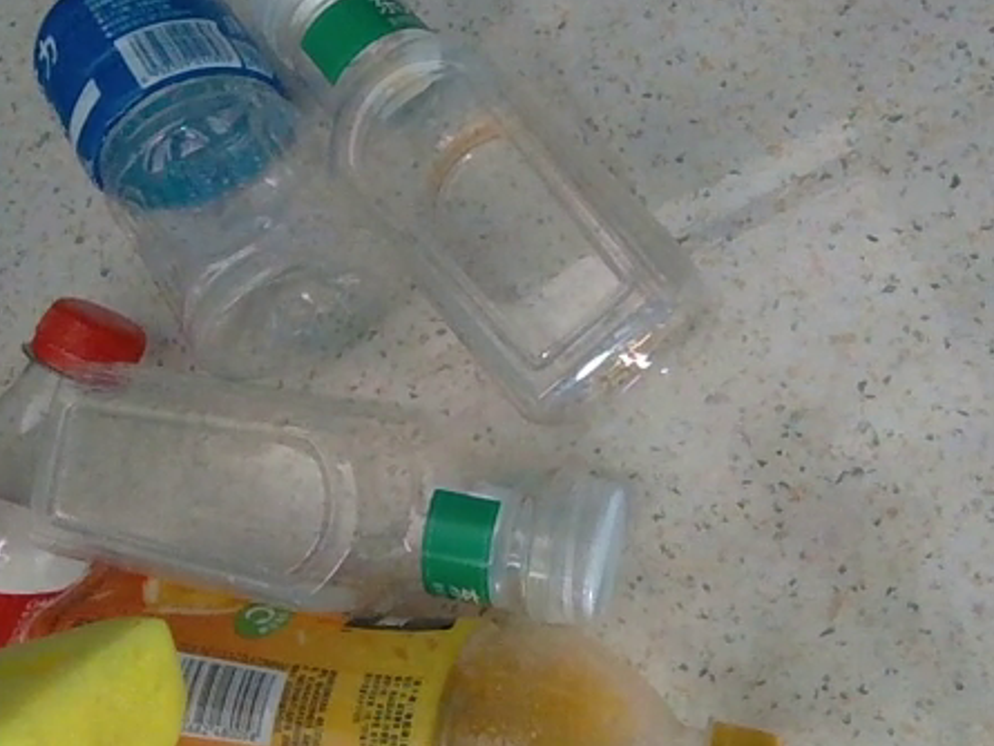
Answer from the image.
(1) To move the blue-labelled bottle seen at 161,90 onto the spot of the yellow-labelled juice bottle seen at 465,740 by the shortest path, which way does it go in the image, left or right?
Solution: right
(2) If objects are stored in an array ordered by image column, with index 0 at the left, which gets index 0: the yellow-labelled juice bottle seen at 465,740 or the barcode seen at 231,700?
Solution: the barcode
